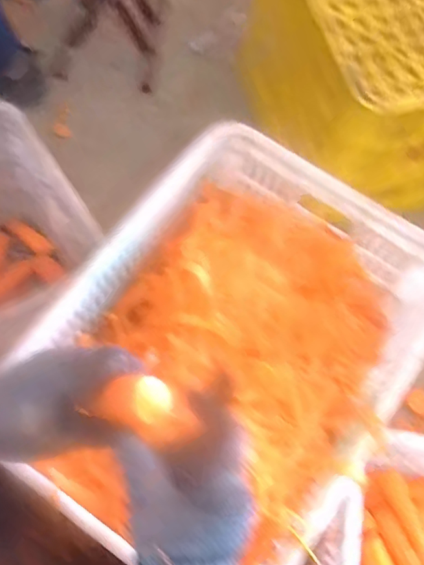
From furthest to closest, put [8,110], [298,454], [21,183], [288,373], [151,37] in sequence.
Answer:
1. [151,37]
2. [21,183]
3. [8,110]
4. [288,373]
5. [298,454]

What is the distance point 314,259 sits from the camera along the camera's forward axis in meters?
0.862

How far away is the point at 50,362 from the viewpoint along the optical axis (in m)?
0.349

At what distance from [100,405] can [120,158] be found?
101.1cm

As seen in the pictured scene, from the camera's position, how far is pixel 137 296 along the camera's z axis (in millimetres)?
776

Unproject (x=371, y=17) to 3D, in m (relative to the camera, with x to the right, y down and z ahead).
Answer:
(0.277, -0.458, 1.118)

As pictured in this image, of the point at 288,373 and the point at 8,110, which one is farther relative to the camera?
the point at 8,110

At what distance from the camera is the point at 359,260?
88.9 cm

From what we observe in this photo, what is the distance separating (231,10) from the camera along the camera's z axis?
143.2cm

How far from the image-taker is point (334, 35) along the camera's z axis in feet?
3.587

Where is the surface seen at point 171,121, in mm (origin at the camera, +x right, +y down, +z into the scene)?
(-111, -369, 1360)

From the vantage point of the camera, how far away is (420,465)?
736 mm

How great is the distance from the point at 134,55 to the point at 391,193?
706mm

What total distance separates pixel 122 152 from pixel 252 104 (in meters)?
0.365

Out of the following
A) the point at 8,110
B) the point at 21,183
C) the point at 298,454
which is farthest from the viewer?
the point at 21,183

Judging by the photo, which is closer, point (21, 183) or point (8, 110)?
point (8, 110)

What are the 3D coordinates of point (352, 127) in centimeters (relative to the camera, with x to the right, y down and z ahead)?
(24.5, -26.1, 106.0)

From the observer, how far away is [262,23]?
4.480ft

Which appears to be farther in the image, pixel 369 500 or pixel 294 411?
pixel 369 500

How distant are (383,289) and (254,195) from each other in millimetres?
263

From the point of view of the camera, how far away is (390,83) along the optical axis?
101.6 centimetres

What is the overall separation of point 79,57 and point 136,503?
125.8cm

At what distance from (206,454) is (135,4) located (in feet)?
4.332
